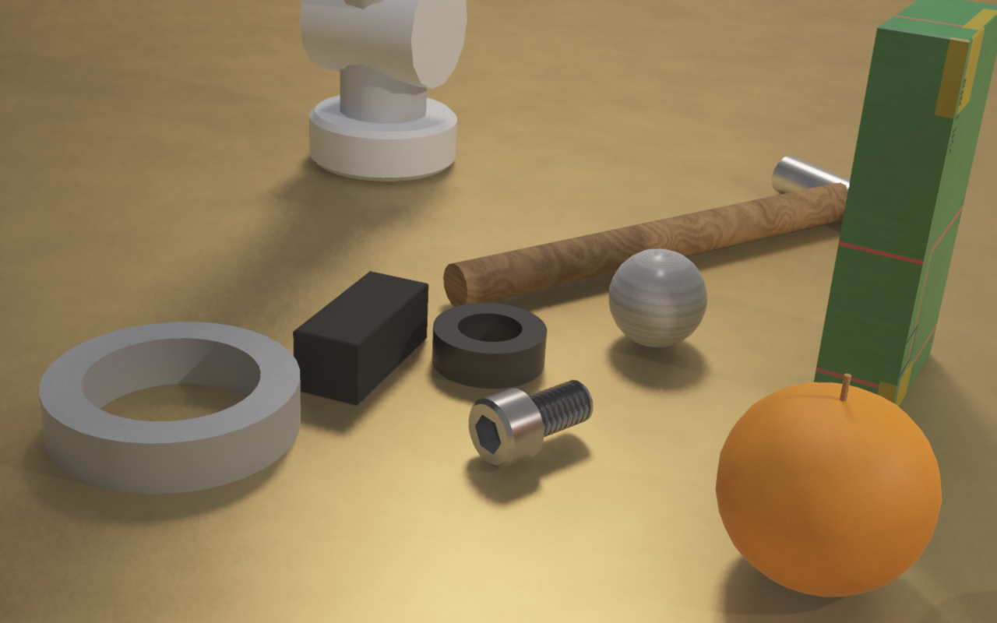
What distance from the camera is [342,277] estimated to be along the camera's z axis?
723 millimetres

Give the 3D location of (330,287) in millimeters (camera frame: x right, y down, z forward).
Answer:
(-93, -13, 710)

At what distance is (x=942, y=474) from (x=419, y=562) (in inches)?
9.46

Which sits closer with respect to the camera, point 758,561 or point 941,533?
point 758,561

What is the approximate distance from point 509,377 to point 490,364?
0.012 m

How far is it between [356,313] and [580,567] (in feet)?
0.596

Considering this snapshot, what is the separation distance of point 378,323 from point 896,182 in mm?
242

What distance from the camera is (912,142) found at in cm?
55.3

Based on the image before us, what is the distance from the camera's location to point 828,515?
0.443 m

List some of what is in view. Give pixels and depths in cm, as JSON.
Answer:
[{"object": "box", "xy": [907, 192], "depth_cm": 56.2}, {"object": "bolt", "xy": [525, 420], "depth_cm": 54.0}]

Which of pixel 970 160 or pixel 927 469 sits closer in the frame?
pixel 927 469

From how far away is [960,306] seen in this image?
73.2 centimetres

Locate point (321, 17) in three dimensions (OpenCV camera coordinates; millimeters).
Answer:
(-117, -194, 846)

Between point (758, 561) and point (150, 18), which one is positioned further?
point (150, 18)

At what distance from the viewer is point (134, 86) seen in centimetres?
104.3

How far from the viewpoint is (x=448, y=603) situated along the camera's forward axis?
46.8 cm

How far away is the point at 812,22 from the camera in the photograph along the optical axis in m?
1.393

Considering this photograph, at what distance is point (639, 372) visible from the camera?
2.095 ft
